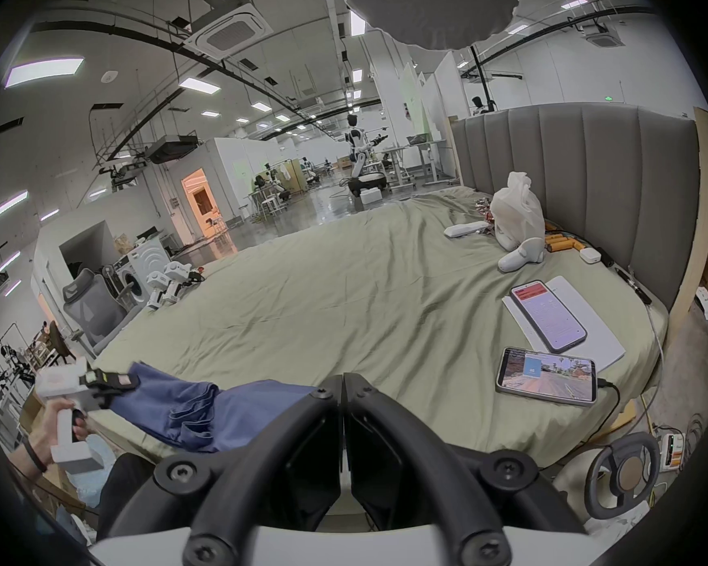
Query: dist the spot at 455,172 to the spot at 259,322? I need it in metres. A rough figure will do.
Result: approximately 3.76 meters
Query: Estimate the camera's range to the spot at 369,197. I need it in metres. A rough figure will do.
Result: approximately 3.47 meters
Query: Depth to the spot at 187,269, please. I need it in metres. A rough figure will do.
Result: approximately 0.98 meters
Query: Which is closer to where the photo was taken from, the spot at 259,322 or the spot at 513,407?
Result: the spot at 513,407
